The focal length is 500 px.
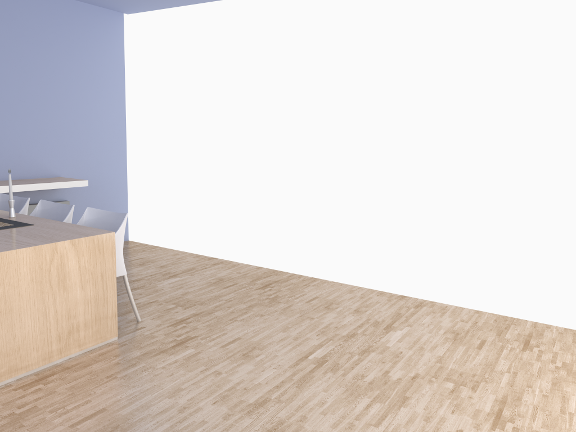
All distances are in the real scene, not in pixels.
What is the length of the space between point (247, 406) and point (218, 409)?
144mm

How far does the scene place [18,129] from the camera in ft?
16.1

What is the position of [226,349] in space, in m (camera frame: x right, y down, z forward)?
(-0.39, 0.85, 3.18)

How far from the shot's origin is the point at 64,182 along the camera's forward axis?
192 inches

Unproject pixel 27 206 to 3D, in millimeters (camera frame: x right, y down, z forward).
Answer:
(-2117, -76, 4059)

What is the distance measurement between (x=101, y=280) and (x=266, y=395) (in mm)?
1279

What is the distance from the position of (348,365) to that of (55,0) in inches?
182

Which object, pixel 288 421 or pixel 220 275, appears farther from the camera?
pixel 220 275

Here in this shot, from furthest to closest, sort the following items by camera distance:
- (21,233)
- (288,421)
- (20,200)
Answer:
(20,200)
(21,233)
(288,421)

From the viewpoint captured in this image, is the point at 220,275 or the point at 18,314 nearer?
the point at 18,314

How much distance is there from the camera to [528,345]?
337cm

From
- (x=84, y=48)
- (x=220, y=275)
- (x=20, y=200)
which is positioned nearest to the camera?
(x=20, y=200)

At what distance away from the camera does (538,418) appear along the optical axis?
2484 mm

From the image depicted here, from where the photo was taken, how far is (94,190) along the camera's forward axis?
573cm

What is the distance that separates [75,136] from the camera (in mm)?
5443

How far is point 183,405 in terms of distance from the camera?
8.22 ft

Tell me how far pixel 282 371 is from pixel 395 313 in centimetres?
135

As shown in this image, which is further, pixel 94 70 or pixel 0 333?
pixel 94 70

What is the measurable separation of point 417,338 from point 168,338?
168cm

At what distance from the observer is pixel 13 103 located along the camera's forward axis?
4.84 metres

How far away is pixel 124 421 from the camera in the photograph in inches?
92.6

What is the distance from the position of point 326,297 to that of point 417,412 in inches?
70.3

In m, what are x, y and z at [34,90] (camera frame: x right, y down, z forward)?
(-2.54, -1.26, 5.01)
